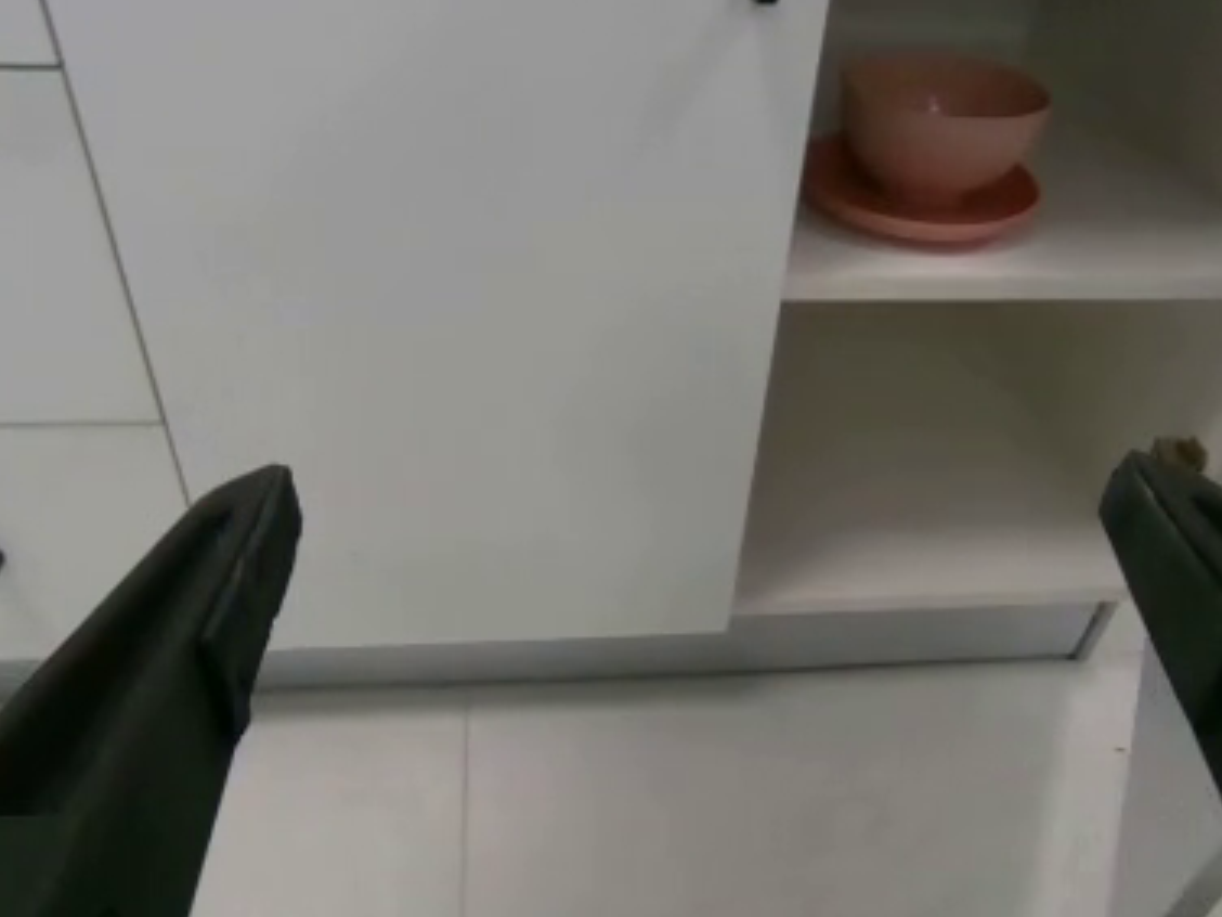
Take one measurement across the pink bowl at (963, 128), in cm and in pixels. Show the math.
Physical size ~ 12.6 cm
Edge pixels: (846, 128), (1041, 128)
Size in pixels = 1041 - 846 = 195 px
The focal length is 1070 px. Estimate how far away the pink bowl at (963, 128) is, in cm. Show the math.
Distance = focal length * physical size / size in pixels = 1070 * 12.6 / 195 = 69.1 cm
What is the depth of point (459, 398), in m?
0.671
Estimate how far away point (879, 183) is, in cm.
73.1
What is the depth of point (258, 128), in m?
0.554
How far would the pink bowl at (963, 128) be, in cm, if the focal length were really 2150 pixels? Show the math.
Distance = focal length * physical size / size in pixels = 2150 * 12.6 / 195 = 138.9 cm
